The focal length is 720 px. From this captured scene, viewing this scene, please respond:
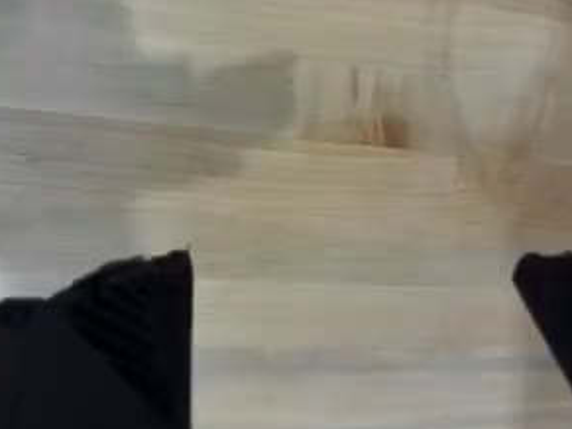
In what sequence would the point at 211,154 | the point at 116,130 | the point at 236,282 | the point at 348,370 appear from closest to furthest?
the point at 116,130, the point at 211,154, the point at 236,282, the point at 348,370

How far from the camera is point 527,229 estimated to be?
0.524 m

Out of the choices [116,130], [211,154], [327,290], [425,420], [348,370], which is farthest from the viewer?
[425,420]

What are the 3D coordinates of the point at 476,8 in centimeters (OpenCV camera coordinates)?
(11.3, -12.3, 44.9)

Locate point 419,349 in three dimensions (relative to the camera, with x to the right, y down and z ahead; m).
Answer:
(0.093, 0.095, 0.522)

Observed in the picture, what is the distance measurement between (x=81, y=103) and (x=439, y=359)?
1.040 feet

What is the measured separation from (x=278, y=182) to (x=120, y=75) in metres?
0.115

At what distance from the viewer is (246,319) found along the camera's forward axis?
455mm

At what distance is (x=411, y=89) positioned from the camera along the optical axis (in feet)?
1.472

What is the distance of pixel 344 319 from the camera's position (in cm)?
48.7

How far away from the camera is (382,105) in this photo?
44.4 centimetres

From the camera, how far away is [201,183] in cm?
41.1

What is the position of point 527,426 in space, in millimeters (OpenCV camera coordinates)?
(189, 167, 595)

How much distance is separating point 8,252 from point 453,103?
0.930 ft

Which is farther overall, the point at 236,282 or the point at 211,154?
the point at 236,282

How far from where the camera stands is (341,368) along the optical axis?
500mm

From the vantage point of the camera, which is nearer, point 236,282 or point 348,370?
point 236,282

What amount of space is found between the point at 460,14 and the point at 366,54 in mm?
65

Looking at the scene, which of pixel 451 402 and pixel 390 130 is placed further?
pixel 451 402

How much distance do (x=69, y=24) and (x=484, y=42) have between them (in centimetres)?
25.3

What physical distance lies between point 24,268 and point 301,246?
17.0cm

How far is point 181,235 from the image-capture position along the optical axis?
0.417m

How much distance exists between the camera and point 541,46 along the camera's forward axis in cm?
47.7
